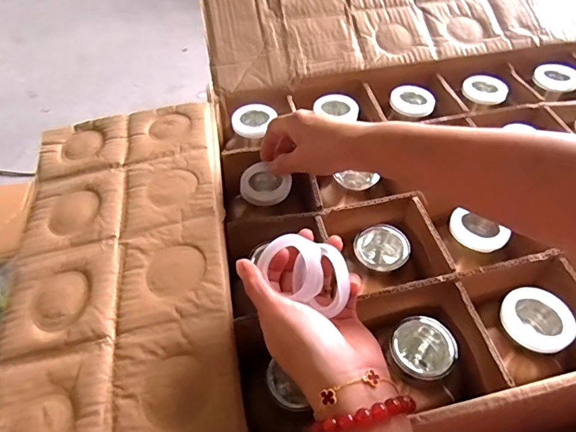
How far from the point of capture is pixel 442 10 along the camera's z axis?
60.5 cm

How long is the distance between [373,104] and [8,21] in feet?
5.650

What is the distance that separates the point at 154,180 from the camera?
44.9cm

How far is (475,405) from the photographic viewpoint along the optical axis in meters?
0.311

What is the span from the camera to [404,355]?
342 millimetres

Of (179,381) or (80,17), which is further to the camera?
(80,17)

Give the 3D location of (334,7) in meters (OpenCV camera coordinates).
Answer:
(0.064, -0.285, 0.594)

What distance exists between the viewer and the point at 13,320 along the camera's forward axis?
1.177 ft

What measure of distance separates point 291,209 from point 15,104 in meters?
1.255

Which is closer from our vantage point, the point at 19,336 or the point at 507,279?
the point at 19,336

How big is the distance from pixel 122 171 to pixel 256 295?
0.793ft

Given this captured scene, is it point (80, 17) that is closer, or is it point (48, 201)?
point (48, 201)

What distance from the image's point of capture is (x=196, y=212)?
0.413m

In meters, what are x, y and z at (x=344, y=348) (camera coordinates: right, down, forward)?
(0.036, 0.084, 0.276)

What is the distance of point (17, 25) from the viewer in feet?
5.439

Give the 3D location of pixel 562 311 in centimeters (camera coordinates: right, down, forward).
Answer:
(22.9, 8.0, 36.2)

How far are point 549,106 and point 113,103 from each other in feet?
3.875

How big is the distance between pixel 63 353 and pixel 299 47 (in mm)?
442

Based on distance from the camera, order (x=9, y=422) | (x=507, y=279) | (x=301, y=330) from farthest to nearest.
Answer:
(x=507, y=279) → (x=9, y=422) → (x=301, y=330)

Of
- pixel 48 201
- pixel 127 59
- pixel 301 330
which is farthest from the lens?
pixel 127 59

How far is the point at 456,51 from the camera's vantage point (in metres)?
0.583

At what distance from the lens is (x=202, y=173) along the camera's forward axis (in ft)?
1.480

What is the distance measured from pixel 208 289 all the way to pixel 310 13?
1.373 ft
